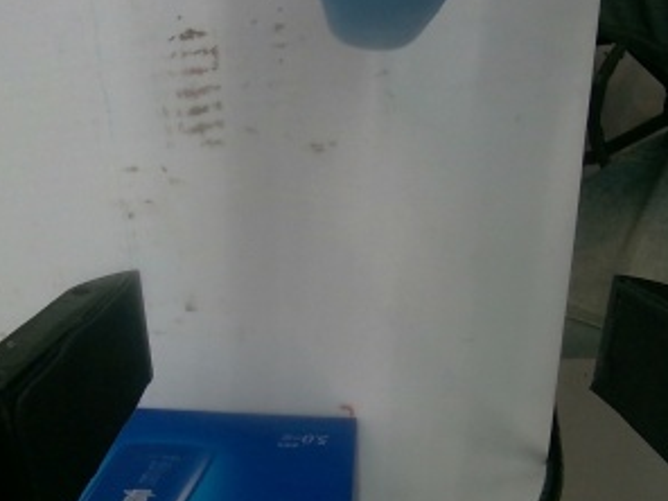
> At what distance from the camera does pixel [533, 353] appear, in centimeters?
33.7 centimeters
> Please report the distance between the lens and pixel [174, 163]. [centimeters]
32.2 centimeters
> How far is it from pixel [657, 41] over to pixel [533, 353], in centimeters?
30.9 centimeters
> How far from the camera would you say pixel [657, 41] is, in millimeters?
437 millimeters
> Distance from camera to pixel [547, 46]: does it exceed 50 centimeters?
No
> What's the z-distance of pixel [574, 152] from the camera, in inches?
11.9 inches
